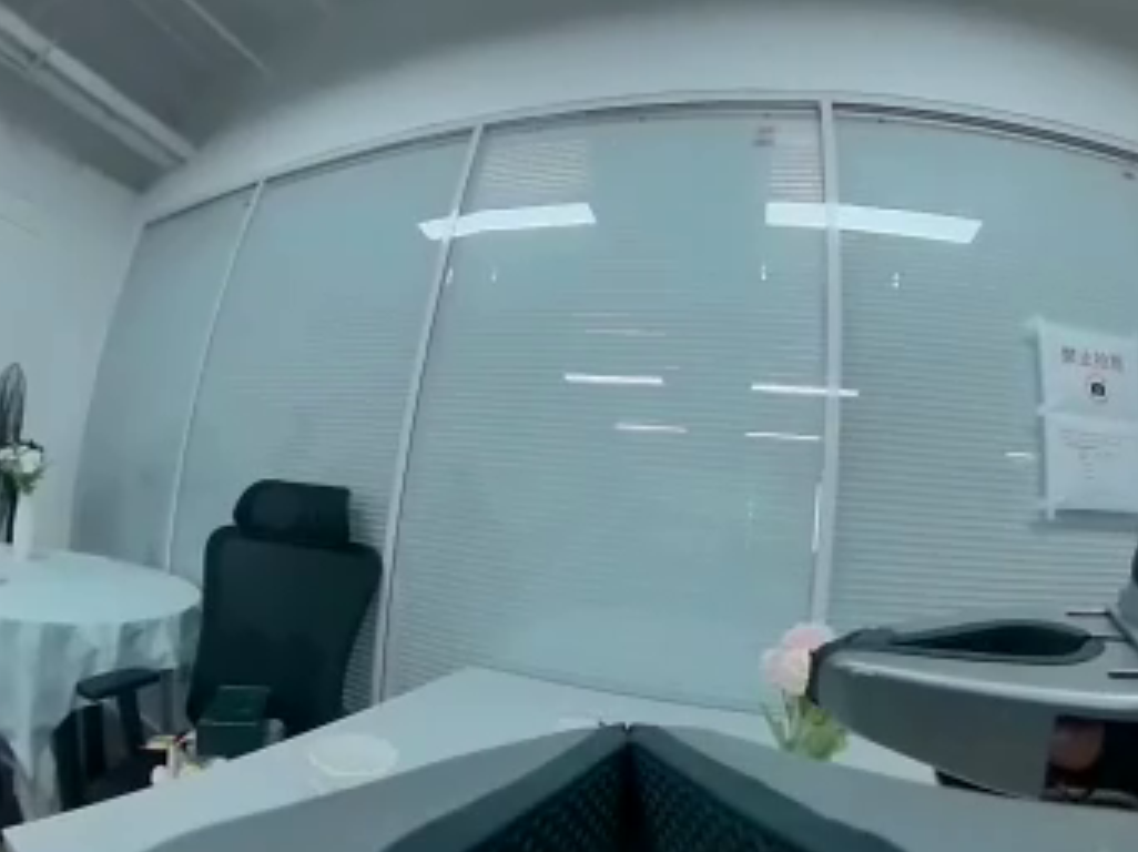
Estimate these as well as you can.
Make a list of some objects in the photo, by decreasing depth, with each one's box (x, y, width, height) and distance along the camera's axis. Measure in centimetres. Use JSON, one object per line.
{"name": "fluorescent ceiling light", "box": [765, 203, 217, 43], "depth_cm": 120.0}
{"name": "black office chair", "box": [57, 479, 326, 326], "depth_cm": 117.6}
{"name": "pink flower", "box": [762, 646, 50, 53], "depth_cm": 48.1}

